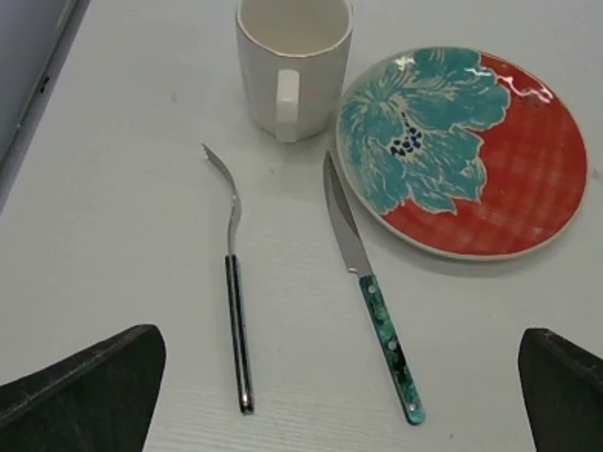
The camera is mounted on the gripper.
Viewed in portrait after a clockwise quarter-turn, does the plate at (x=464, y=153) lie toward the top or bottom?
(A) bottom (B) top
(A)
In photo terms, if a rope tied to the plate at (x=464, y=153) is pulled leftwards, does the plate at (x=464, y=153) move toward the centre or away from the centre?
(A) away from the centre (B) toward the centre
(B)
